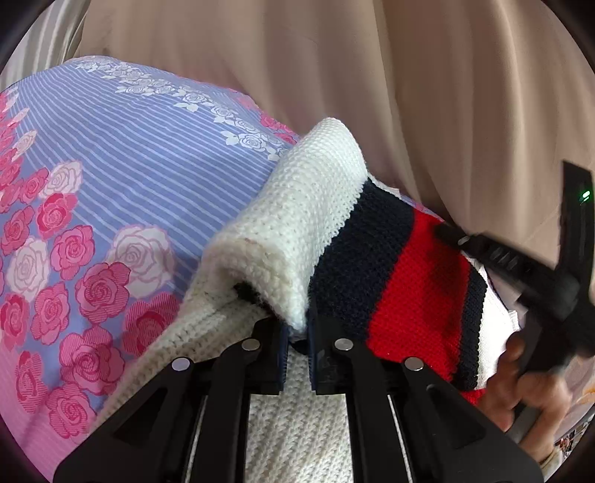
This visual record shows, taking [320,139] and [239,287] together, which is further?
[320,139]

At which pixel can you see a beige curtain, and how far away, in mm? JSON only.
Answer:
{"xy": [409, 92], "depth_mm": 222}

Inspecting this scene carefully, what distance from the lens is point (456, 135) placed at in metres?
0.21

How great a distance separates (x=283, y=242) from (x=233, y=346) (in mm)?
49

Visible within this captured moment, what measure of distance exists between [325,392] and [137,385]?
0.08 meters

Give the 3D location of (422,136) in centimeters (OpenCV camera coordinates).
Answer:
(17.3, -14.5, 25.6)

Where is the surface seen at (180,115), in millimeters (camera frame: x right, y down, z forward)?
(-116, -126, 181)

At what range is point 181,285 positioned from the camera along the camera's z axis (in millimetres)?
117

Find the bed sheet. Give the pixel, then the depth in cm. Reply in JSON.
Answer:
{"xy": [123, 194], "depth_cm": 12.2}

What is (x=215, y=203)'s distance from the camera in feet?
0.50

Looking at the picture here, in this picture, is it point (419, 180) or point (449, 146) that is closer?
point (449, 146)

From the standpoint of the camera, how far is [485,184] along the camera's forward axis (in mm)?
223

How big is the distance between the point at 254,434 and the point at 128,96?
33.0cm

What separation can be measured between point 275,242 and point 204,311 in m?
0.05

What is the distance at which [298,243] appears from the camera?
10.9 cm

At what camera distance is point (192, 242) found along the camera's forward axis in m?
0.13

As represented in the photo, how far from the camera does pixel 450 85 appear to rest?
174mm

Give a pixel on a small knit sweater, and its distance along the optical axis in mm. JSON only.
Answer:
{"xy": [311, 207], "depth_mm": 127}

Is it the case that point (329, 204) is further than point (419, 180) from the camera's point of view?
No

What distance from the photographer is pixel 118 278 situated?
0.10m
